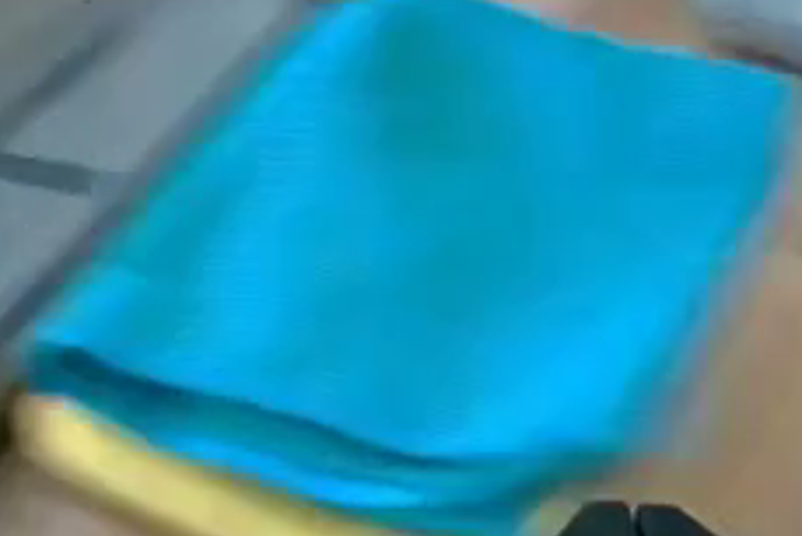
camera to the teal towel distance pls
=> About 9.9 inches
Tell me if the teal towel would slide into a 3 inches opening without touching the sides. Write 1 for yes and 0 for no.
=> 0
